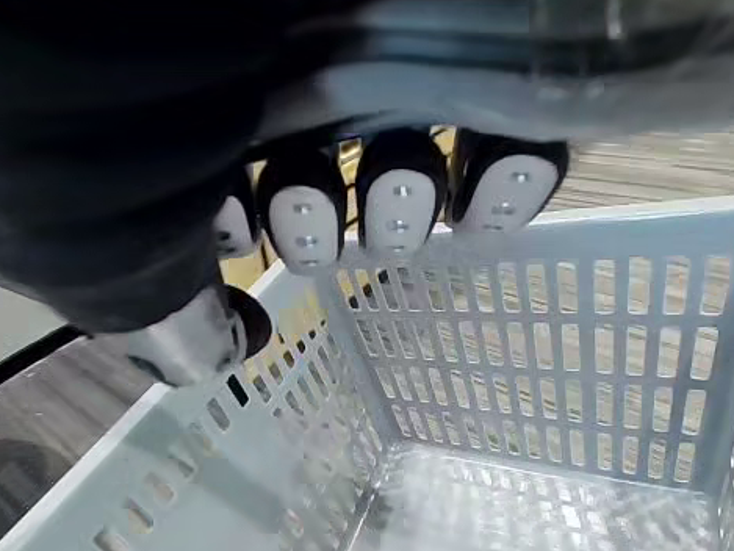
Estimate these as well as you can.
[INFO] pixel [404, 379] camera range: 0.358 m
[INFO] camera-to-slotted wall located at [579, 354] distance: 0.285 m
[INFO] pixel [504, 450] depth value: 0.357 m
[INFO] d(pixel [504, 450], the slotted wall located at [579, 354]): 0.111 m
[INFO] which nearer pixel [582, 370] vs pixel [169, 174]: pixel [169, 174]
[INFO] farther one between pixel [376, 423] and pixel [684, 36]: pixel [376, 423]
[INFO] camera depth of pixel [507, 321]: 0.292 m
